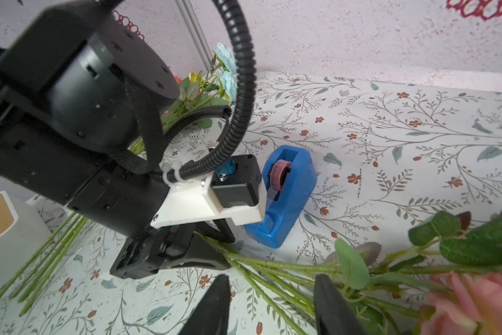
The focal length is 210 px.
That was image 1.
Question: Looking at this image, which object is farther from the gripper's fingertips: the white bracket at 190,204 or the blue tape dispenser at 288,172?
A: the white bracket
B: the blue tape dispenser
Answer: B

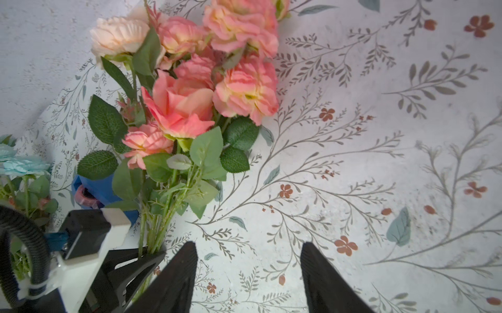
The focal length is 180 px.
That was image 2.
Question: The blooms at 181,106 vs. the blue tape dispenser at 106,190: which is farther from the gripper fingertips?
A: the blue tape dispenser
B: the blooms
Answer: A

